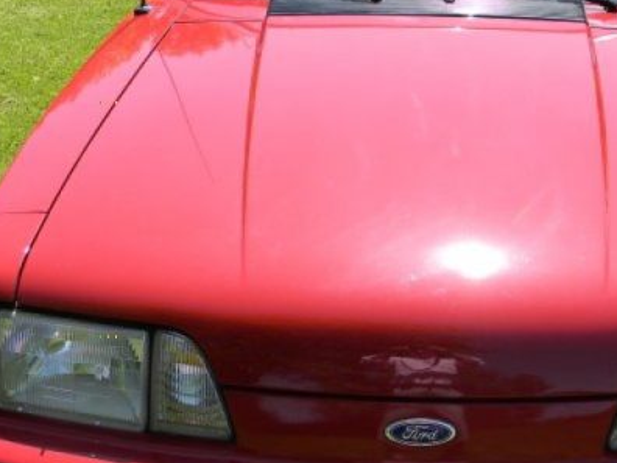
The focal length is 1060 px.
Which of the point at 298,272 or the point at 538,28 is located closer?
the point at 298,272

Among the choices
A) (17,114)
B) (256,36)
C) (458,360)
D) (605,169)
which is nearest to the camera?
(458,360)

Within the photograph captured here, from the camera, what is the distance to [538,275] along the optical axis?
1.53 metres

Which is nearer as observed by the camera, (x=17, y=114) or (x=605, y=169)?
(x=605, y=169)

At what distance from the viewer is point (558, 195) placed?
5.63 ft

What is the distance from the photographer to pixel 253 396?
1564mm

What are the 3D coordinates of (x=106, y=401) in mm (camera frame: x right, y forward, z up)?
(-304, 1634, -258)

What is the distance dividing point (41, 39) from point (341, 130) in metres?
5.87

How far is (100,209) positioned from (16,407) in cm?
34

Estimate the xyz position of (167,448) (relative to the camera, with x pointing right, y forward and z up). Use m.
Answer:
(-0.21, 1.61, -0.32)

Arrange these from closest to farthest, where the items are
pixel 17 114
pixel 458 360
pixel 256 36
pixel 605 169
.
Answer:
pixel 458 360 → pixel 605 169 → pixel 256 36 → pixel 17 114

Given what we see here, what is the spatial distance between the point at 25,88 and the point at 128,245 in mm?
4685

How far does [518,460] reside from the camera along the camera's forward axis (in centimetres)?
152

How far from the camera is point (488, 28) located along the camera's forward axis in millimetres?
2446

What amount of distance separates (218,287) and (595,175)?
681mm

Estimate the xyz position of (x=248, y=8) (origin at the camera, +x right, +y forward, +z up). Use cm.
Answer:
(-14, 264, 55)

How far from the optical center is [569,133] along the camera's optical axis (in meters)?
1.93

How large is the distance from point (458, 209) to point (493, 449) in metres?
0.39

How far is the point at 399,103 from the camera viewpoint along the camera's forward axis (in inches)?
80.8

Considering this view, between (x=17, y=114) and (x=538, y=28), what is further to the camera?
(x=17, y=114)

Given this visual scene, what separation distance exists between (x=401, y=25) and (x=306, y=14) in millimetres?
244

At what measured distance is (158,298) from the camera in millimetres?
1585

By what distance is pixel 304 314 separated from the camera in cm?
152
